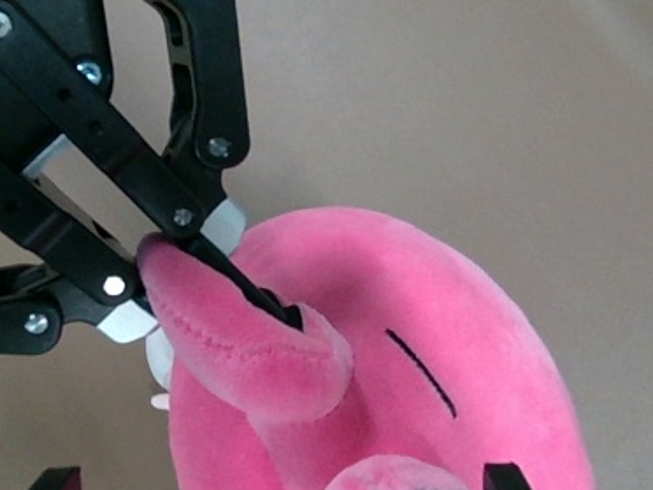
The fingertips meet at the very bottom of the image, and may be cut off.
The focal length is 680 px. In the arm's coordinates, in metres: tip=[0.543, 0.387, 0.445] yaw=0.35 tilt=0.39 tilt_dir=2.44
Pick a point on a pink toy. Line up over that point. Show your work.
Pink toy: pixel (334, 443)
Going straight down, the gripper lands at: (318, 457)
Offset right in the picture ≈ 0.003 m
Offset up in the picture ≈ 0.003 m
Picture right, in the arm's axes = (cos(yaw), sin(yaw)) = (cos(0.35), sin(0.35)) = (0.939, 0.343)
Picture up, in the arm's axes = (-sin(yaw), cos(yaw)) = (-0.343, 0.939)
Move = offset right × picture right + offset up × picture up = 0.003 × (0.939, 0.343) + 0.003 × (-0.343, 0.939) = (0.002, 0.004) m
Goal = tip + move = (0.543, 0.387) + (0.002, 0.004) = (0.545, 0.391) m
Length of the move = √(0.002² + 0.004²) = 0.004 m
Already lined up (within 0.02 m)? 0.004 < 0.02, so yes
